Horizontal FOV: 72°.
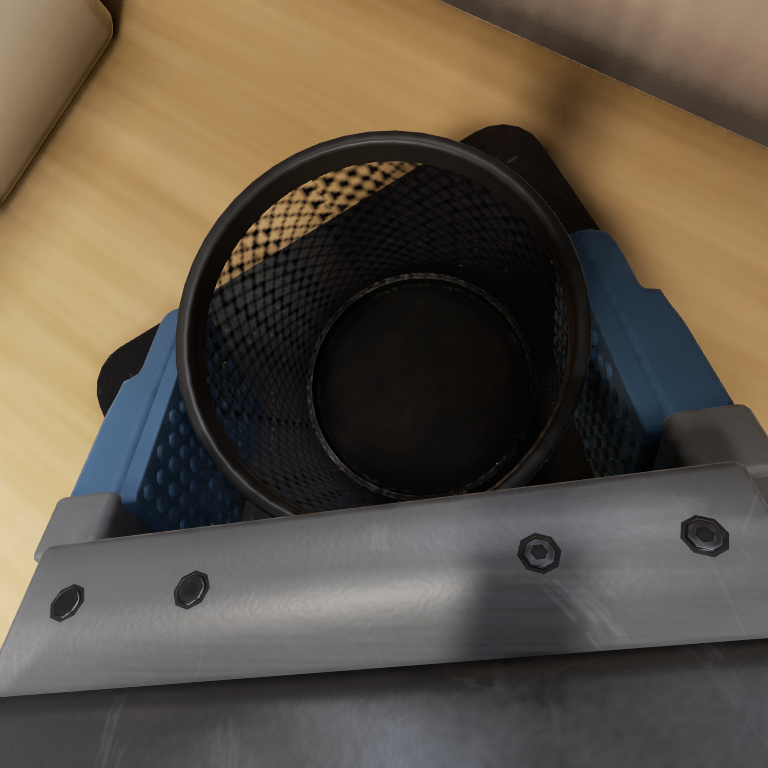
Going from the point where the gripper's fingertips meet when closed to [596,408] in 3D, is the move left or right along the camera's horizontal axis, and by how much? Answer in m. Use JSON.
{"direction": "right", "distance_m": 0.040}

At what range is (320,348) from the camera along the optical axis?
0.196 metres

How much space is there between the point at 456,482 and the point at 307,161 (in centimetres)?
12.1

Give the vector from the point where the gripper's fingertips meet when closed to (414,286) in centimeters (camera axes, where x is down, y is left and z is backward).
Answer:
(-2.4, -1.0, -6.9)

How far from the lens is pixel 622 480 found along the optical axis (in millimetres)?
64

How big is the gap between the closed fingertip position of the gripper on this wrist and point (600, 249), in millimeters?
51

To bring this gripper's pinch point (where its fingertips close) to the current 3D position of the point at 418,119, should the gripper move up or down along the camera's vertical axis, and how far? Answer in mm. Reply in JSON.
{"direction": "up", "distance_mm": 109}

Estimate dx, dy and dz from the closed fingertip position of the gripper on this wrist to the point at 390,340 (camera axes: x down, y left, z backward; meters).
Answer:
(-0.003, -0.001, -0.068)

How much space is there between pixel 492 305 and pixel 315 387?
0.235ft

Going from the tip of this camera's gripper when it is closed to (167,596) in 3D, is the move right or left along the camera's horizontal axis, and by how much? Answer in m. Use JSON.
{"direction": "left", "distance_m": 0.029}

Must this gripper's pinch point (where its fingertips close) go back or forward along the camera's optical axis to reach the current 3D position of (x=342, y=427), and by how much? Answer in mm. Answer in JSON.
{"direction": "forward", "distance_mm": 67}

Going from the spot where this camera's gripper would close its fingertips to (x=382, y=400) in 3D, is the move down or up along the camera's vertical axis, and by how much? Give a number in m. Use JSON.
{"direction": "down", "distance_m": 0.019}

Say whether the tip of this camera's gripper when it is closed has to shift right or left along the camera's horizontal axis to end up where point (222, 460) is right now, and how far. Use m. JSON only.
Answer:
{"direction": "left", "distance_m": 0.033}

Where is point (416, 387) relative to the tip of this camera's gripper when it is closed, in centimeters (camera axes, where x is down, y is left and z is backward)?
(1.4, -1.1, -6.4)

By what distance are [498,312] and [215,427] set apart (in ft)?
0.381

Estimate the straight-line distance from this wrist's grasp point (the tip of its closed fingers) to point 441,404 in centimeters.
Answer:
6.8

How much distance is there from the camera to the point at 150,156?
0.869ft

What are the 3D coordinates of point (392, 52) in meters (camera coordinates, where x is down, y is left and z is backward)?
(-0.157, -0.004, -0.249)

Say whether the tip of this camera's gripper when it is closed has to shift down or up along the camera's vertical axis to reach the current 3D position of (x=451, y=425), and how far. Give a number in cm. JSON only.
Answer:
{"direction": "down", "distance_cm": 2.8}

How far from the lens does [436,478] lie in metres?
0.189
